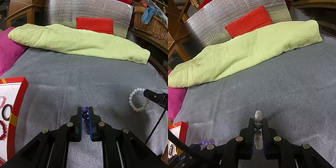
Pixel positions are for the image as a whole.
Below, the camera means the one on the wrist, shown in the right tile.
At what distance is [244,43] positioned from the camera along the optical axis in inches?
15.42

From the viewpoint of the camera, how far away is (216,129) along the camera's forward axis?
21.9cm

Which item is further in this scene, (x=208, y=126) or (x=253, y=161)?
(x=208, y=126)

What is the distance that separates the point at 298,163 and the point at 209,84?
1.550 feet

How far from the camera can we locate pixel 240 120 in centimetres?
20.8

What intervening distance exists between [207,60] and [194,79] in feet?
0.39

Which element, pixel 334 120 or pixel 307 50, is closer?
pixel 334 120

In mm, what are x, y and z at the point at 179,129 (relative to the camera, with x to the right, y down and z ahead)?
(-299, 169, 260)

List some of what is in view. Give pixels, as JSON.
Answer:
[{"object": "white bead bracelet", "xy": [258, 126]}]

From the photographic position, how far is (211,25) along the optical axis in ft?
2.49

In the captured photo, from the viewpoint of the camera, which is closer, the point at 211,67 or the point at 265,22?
the point at 211,67

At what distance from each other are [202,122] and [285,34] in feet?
1.46

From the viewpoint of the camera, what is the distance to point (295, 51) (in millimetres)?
322

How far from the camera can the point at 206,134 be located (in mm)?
223

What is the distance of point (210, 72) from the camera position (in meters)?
0.40

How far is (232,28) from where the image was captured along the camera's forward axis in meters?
0.75

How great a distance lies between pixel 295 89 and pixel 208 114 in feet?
0.91

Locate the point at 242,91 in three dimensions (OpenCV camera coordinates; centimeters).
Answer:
(-2.9, 2.3, 28.1)
